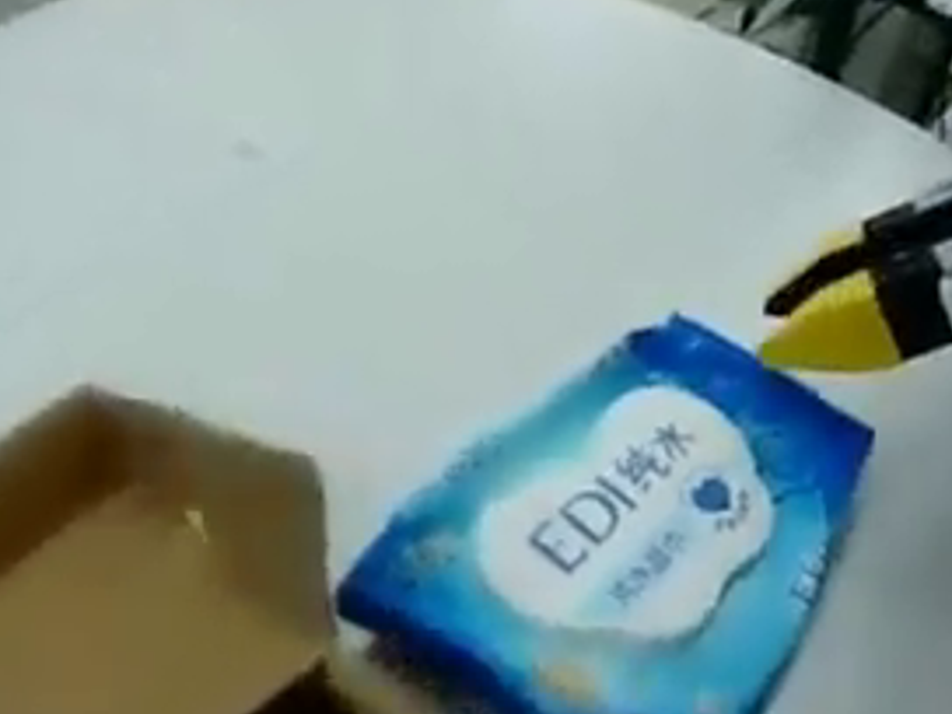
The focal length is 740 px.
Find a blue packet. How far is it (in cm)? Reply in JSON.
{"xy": [610, 568], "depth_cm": 21.8}
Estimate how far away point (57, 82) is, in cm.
49.5
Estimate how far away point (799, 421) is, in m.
0.265
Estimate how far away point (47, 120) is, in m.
0.448
